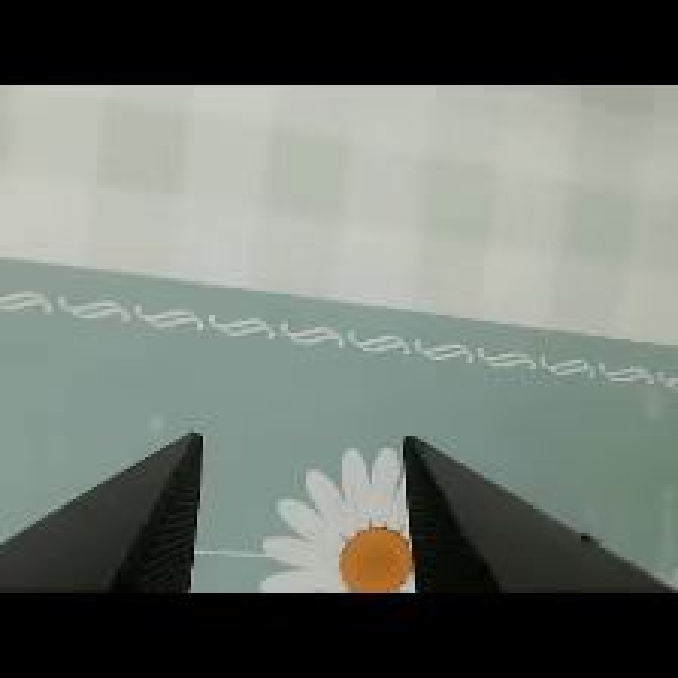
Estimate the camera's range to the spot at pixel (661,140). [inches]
15.3 in

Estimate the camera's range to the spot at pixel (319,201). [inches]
14.1 in

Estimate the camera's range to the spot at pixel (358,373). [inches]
14.5 in

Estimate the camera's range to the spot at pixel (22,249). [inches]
13.2 in

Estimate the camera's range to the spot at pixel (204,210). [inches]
13.7 in

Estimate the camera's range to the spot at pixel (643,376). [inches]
15.6 in

